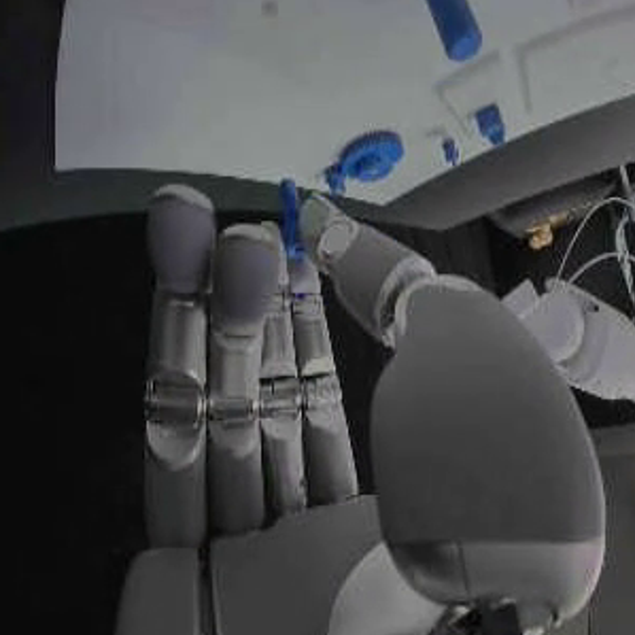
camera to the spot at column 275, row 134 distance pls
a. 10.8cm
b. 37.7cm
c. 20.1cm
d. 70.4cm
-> c. 20.1cm
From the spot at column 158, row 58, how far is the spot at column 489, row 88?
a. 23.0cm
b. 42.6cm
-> a. 23.0cm
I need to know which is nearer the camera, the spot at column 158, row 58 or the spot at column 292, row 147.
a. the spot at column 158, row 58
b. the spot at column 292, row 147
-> a. the spot at column 158, row 58
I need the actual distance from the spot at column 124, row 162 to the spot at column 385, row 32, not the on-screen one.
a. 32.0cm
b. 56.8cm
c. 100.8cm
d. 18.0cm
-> d. 18.0cm
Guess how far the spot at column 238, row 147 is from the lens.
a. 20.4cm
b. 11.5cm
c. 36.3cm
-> a. 20.4cm
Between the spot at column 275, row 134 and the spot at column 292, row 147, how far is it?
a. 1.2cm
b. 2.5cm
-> b. 2.5cm
